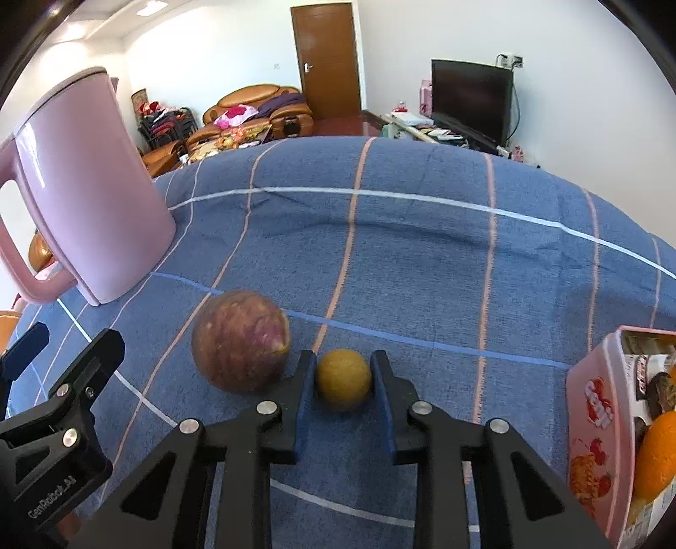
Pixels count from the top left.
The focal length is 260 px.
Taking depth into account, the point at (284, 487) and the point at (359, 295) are 11 centimetres apart.
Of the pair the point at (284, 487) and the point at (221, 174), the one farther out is the point at (221, 174).
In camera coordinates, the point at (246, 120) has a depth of 246 centimetres.
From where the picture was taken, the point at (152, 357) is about 14 centimetres away.
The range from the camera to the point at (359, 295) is 15 centimetres.
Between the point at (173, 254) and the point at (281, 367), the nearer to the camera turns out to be the point at (281, 367).
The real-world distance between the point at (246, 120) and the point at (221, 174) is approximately 313 centimetres.
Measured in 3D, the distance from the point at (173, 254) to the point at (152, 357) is 11 centimetres.
